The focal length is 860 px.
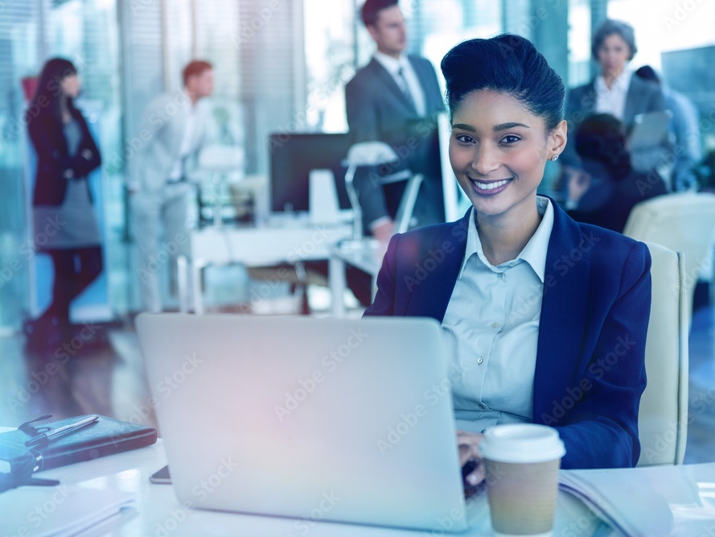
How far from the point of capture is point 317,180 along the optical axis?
4.31 metres

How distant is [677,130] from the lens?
15.5 ft

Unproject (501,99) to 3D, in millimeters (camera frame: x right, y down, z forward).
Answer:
(227, -267, 1360)

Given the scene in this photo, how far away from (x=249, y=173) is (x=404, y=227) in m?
4.40

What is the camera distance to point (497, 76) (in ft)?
4.44

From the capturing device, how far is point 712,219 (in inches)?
120

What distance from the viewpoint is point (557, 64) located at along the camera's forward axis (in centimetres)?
710

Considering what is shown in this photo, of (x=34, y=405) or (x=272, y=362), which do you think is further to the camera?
(x=34, y=405)

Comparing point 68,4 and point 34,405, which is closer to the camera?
point 34,405

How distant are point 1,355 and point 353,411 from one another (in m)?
5.02

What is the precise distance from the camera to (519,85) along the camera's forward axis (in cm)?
136

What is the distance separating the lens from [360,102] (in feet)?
11.6

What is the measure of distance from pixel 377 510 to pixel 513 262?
609mm

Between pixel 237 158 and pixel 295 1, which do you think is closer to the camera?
pixel 237 158

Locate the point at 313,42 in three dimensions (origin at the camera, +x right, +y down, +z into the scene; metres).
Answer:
(-0.39, -1.98, 7.56)

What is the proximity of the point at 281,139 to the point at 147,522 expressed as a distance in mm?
3474

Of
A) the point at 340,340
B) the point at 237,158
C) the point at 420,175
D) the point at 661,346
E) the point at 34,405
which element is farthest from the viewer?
the point at 237,158

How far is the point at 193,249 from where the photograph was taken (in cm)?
429

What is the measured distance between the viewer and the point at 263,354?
84 cm

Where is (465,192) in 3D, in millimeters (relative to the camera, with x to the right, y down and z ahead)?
(179, -127, 1427)

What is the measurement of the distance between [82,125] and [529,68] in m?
4.48

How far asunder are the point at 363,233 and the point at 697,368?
6.06 feet

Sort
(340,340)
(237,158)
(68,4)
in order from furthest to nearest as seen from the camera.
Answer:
(68,4), (237,158), (340,340)
